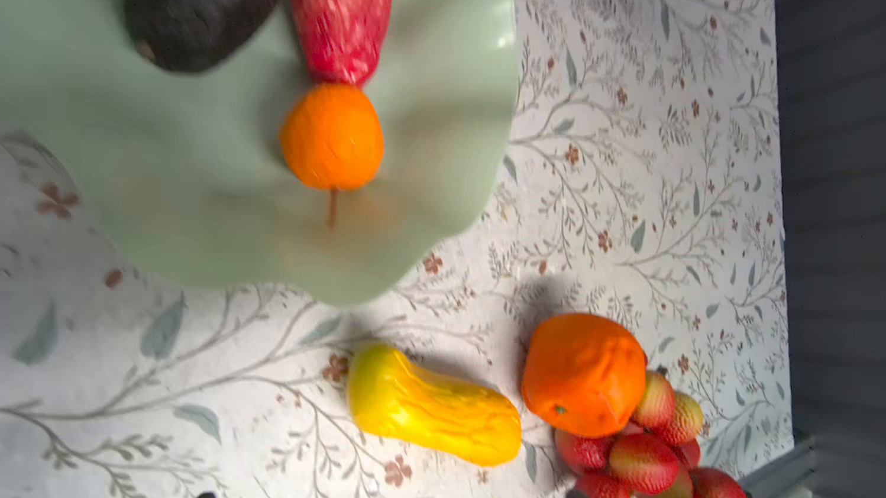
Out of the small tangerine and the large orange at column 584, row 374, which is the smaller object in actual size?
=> the small tangerine
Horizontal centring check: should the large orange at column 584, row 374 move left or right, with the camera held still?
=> left
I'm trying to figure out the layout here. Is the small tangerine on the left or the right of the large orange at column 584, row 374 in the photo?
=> left
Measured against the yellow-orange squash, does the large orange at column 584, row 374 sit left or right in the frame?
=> right
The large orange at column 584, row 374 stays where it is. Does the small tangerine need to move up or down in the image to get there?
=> down
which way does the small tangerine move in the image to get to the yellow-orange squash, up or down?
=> down
